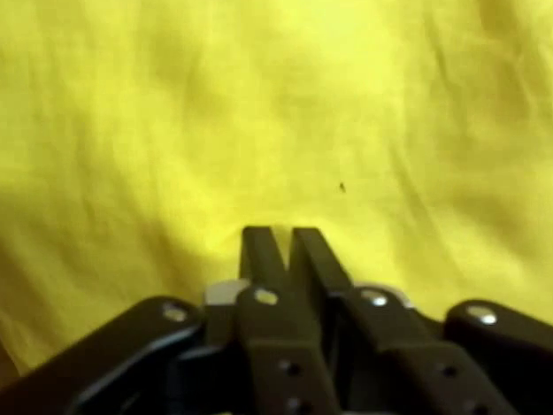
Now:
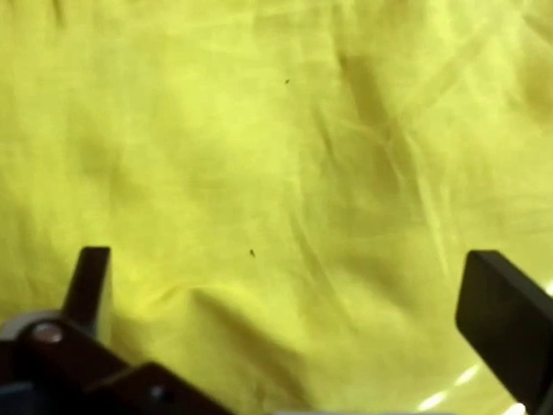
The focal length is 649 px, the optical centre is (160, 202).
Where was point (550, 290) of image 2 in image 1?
out of view
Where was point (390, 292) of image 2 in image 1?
[507, 239]
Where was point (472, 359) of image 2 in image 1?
out of view
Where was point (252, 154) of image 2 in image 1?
[352, 66]
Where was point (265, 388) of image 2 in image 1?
hidden
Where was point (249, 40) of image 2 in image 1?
out of view
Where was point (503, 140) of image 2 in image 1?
out of view
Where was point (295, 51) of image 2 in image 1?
out of view
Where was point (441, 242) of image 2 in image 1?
out of view
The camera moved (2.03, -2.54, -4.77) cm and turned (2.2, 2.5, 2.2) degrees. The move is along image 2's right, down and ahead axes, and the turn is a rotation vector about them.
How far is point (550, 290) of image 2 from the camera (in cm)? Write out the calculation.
Same point in image 1: out of view, so can't triangulate
Depth by eye ≈ 34.3 cm
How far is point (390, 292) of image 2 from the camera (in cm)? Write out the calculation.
Same point in image 1: (507, 239)
Lens distortion: small
With the camera's turn undone = (507, 239) rotated by (-2.2, -2.5, -2.2) degrees = (474, 250)
Parallax in x = 474 - 390 = 84 px
Pixels from centre = 474 - 160 = 314 px
Depth = (focal length * move right - pixels from centre * move ahead) / parallax = (649 * 2.03 - 314 * (-4.77)) / 84 = (1317.47 - (-1497.78)) / 84 = 2815.25 / 84 = 33.5 cm
